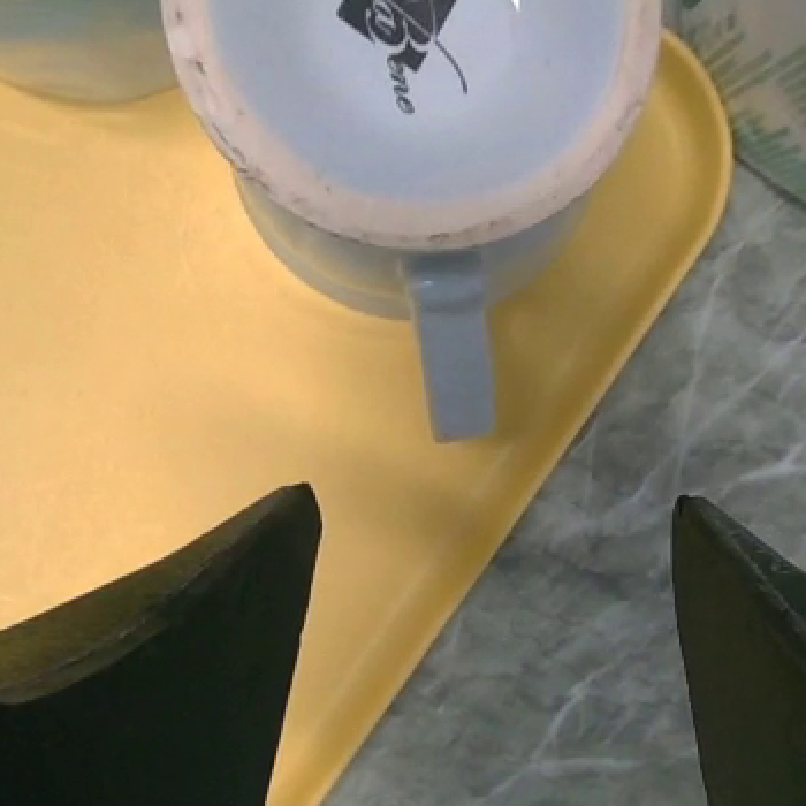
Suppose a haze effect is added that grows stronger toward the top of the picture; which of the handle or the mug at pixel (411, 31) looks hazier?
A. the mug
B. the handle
A
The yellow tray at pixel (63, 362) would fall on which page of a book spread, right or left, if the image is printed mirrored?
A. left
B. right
B
